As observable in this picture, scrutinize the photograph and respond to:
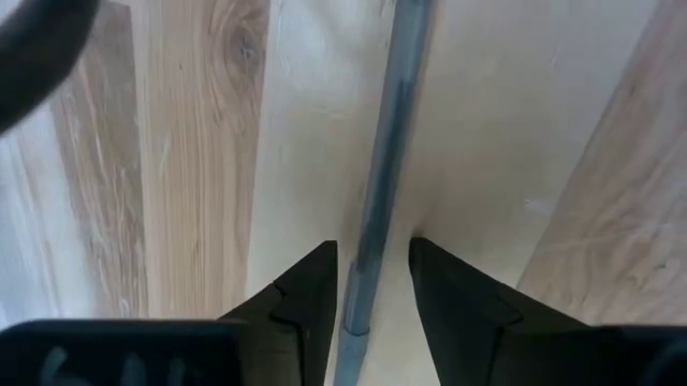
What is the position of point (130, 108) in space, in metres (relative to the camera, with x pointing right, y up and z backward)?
(-0.061, 0.025, -0.098)

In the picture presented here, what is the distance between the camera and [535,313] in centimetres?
6.2

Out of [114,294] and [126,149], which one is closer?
[126,149]

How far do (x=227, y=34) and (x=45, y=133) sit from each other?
0.074 meters

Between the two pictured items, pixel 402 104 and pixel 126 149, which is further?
pixel 126 149

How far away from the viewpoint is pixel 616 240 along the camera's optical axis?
3.19 inches

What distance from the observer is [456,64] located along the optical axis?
0.074 meters

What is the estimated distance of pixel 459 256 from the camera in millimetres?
93

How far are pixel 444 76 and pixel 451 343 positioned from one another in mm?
59

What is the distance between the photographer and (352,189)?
0.092 m

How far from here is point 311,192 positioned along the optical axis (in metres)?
0.095

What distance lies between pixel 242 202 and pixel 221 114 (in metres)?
0.026

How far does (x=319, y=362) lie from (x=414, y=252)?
3.9 centimetres

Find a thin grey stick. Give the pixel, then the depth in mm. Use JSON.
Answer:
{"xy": [382, 161], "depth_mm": 87}

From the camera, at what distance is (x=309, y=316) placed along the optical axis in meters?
0.063

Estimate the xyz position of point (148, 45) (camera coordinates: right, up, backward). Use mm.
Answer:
(-51, 39, -89)

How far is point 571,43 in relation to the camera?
0.067 m

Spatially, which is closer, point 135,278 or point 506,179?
point 506,179
